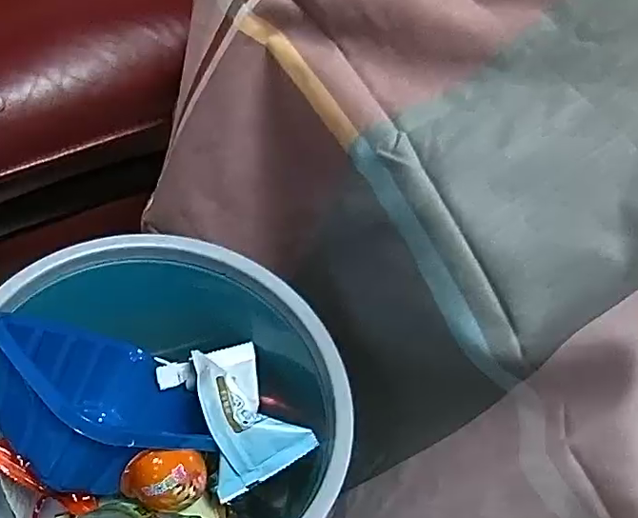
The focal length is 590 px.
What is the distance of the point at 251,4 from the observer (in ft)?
1.203

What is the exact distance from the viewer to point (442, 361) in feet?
0.954

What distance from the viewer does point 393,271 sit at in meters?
0.314

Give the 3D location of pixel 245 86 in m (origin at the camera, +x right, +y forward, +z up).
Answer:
(-0.044, 0.392, 0.120)

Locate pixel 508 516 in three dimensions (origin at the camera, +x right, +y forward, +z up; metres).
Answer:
(0.097, 0.251, -0.113)

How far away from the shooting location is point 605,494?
0.215 meters

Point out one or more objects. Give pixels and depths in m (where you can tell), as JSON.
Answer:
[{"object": "blue plastic tray", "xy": [74, 401]}, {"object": "round blue plastic bin", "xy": [327, 390], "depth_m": 0.340}, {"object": "plaid blanket", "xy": [577, 161], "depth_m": 0.262}, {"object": "dark red leather sofa", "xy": [74, 37], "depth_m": 0.567}]

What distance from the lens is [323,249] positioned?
372 millimetres

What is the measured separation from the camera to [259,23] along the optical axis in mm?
371

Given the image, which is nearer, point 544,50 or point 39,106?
point 544,50

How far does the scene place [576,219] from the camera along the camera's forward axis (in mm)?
252

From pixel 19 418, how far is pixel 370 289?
0.210 m

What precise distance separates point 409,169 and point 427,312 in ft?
0.240

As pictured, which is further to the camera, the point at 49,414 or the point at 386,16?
the point at 386,16

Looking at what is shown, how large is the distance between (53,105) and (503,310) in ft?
1.545

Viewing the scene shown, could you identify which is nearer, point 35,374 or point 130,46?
point 35,374

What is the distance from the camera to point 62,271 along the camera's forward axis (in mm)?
348

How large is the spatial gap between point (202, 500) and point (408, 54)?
11.91 inches
